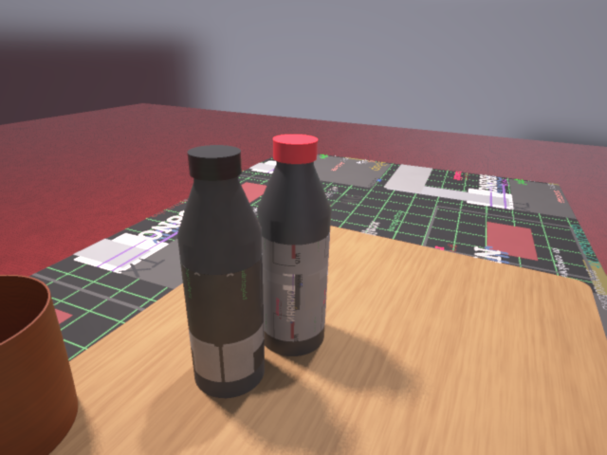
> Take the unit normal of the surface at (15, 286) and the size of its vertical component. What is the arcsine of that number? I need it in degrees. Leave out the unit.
0
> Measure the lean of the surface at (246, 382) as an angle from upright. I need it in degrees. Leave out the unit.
0
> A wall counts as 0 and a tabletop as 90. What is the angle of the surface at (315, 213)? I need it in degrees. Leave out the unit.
23
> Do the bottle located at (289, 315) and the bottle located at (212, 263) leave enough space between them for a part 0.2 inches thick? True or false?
True.
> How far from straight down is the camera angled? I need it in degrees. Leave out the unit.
65
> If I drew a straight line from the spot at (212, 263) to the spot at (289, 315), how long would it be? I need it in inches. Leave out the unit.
3.5
